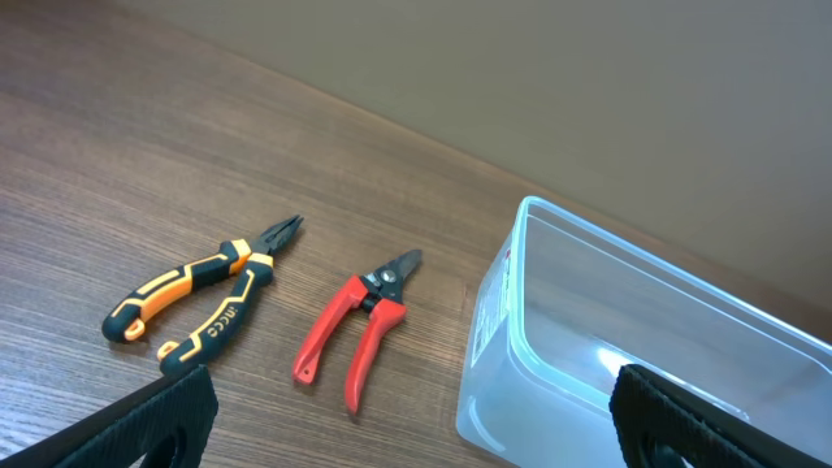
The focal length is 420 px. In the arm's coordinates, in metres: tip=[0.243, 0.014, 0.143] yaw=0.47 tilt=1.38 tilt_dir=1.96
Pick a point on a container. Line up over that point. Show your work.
Container: at (590, 307)
Going straight down, the gripper lands: below the image
Offset right in the image ≈ 0.216 m
Offset up in the image ≈ 0.200 m
Image right, in the arm's axes = (cos(yaw), sin(yaw)) = (cos(0.47), sin(0.47)) = (0.892, 0.453)
Image up, in the arm's axes = (-sin(yaw), cos(yaw)) = (-0.453, 0.892)
Move = offset right × image right + offset up × image up = 0.216 × (0.892, 0.453) + 0.200 × (-0.453, 0.892) = (0.102, 0.276) m
Target = tip + move = (0.243, 0.014) + (0.102, 0.276) = (0.345, 0.290) m
Length of the move = √(0.102² + 0.276²) = 0.294 m
Lined up already (within 0.02 m)? 0.294 ≥ 0.02, so no
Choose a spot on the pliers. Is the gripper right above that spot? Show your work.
Pliers: at (243, 258)
Going straight down, the gripper lands: below the image
Offset right in the image ≈ -0.070 m
Offset up in the image ≈ 0.163 m
Image right, in the arm's axes = (cos(yaw), sin(yaw)) = (cos(0.47), sin(0.47)) = (0.892, 0.453)
Image up, in the arm's axes = (-sin(yaw), cos(yaw)) = (-0.453, 0.892)
Move = offset right × image right + offset up × image up = -0.070 × (0.892, 0.453) + 0.163 × (-0.453, 0.892) = (-0.136, 0.114) m
Target = tip + move = (0.243, 0.014) + (-0.136, 0.114) = (0.107, 0.128) m
Length of the move = √((-0.136)² + 0.114²) = 0.177 m
Lined up (within 0.02 m)? 0.177 ≥ 0.02, so no
